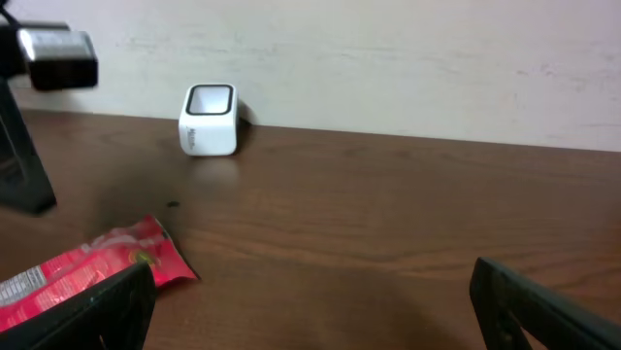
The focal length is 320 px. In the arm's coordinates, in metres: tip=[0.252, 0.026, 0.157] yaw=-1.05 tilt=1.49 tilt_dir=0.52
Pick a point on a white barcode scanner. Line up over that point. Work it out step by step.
White barcode scanner: at (208, 120)
Where the gripper would land: below the picture
Gap right in the picture ≈ -0.152 m
Gap up in the picture ≈ 0.390 m
Picture right, in the arm's axes = (cos(yaw), sin(yaw)) = (cos(-1.05), sin(-1.05)) = (0.498, -0.867)
Picture up, in the arm's axes = (-sin(yaw), cos(yaw)) = (0.867, 0.498)
Move = gap right * picture right + gap up * picture up = -0.152 * (0.498, -0.867) + 0.390 * (0.867, 0.498) = (0.262, 0.326) m
Goal = tip + move = (0.252, 0.026) + (0.262, 0.326) = (0.514, 0.352) m
Length of the move = sqrt(0.262^2 + 0.326^2) = 0.418 m
Lined up before moving (within 0.02 m)? 0.418 >= 0.02, so no
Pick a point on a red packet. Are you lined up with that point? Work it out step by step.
Red packet: at (46, 285)
Where the gripper would land: below the picture
Gap right in the picture ≈ -0.208 m
Gap up in the picture ≈ 0.108 m
Picture right, in the arm's axes = (cos(yaw), sin(yaw)) = (cos(-1.05), sin(-1.05)) = (0.498, -0.867)
Picture up, in the arm's axes = (-sin(yaw), cos(yaw)) = (0.867, 0.498)
Move = gap right * picture right + gap up * picture up = -0.208 * (0.498, -0.867) + 0.108 * (0.867, 0.498) = (-0.010, 0.234) m
Goal = tip + move = (0.252, 0.026) + (-0.010, 0.234) = (0.242, 0.260) m
Length of the move = sqrt((-0.010)^2 + 0.234^2) = 0.234 m
Lined up (within 0.02 m)? 0.234 >= 0.02, so no
